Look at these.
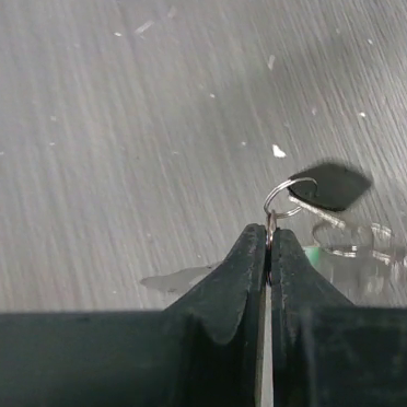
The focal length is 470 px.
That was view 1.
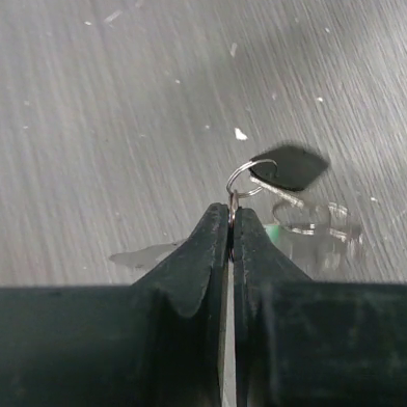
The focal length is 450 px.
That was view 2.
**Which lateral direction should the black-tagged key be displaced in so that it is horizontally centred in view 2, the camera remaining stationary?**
Left.

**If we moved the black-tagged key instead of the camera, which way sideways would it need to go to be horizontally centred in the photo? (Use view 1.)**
Left.

